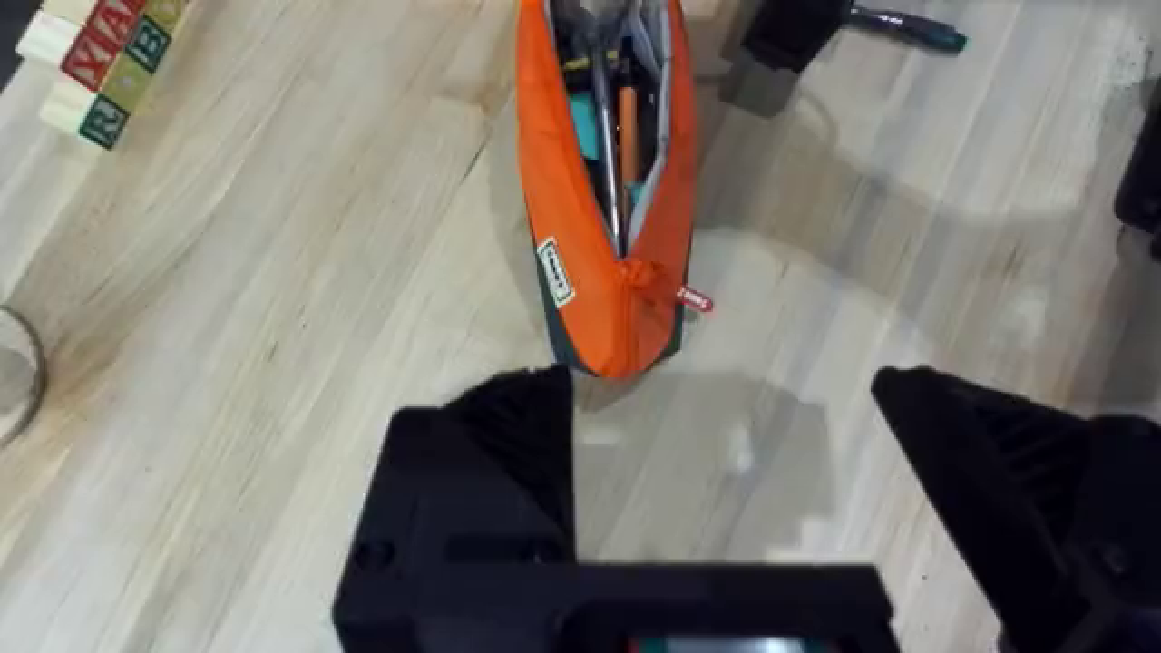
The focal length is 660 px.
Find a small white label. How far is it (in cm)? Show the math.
Location: (563, 291)
Opposite edges: (543, 242), (565, 301)
Apparent size = sqrt((565 - 543)^2 + (301 - 242)^2) = 63 px
Physical size: about 3.5 cm
Depth = focal length * physical size / apparent size = 660 * 3.5 / 63 = 36.7 cm
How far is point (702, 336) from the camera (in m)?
0.410
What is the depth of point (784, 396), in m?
0.402
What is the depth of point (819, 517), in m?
0.389
